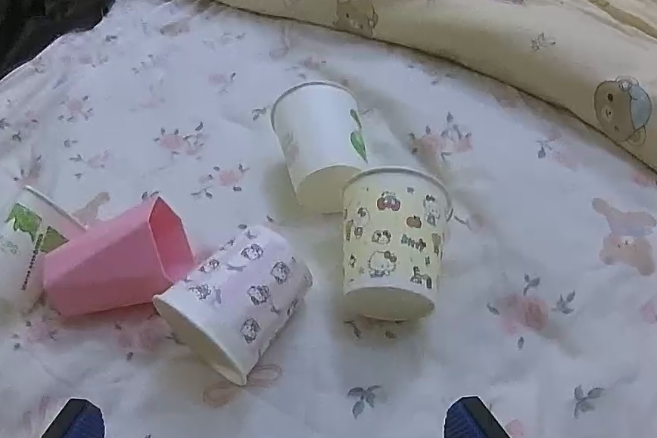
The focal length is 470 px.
Carrying the white cup @ (315,119) to the green-print cup @ (37,225) means a horizontal move to the left in the frame.
To get the white cup @ (315,119) to the position of the yellow cartoon cup @ (395,212), move it in camera terms 37 millimetres to the right, 75 millimetres down and 67 millimetres back.
In image terms, the vertical direction the green-print cup @ (37,225) must move to reach the white cup @ (315,119) is up.
